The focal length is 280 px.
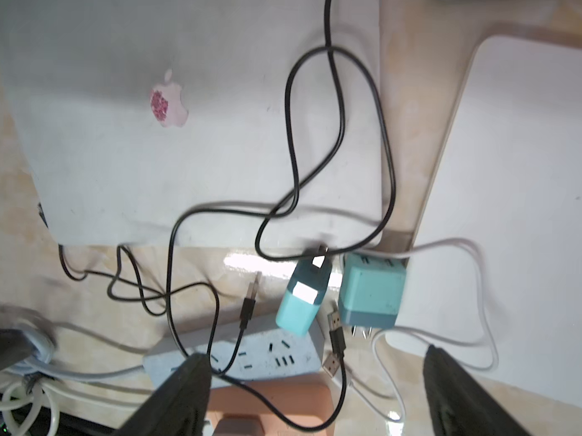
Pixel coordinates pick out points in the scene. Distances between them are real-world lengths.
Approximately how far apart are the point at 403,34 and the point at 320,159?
89mm

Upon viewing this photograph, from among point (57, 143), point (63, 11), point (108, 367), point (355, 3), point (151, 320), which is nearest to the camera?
point (355, 3)

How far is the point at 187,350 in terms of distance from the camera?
0.873ft

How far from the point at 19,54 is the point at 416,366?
399 millimetres

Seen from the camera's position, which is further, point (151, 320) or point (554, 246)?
point (151, 320)

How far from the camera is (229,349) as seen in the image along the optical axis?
251 mm

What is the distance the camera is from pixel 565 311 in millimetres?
179

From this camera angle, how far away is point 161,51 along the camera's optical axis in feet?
0.67

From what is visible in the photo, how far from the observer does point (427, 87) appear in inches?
6.77

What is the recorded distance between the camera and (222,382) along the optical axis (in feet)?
0.88

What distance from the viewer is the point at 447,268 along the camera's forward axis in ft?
0.63

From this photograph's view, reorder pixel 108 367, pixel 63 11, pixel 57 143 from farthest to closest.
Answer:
pixel 108 367 → pixel 57 143 → pixel 63 11

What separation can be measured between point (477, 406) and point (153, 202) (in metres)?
0.24

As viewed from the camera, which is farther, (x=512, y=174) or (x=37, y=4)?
(x=37, y=4)

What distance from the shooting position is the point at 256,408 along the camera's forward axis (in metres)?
0.27

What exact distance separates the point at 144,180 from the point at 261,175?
0.10 meters

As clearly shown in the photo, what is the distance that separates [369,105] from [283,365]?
0.20m

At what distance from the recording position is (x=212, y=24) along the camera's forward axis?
188 millimetres

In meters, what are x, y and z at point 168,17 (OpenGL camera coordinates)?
(-0.081, 0.126, -0.195)

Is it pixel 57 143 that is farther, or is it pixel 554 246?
pixel 57 143

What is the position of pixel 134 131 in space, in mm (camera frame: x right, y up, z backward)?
(-119, 63, -228)

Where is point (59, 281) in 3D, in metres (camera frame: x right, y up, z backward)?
(-0.241, -0.062, -0.323)

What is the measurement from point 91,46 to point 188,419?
0.802ft
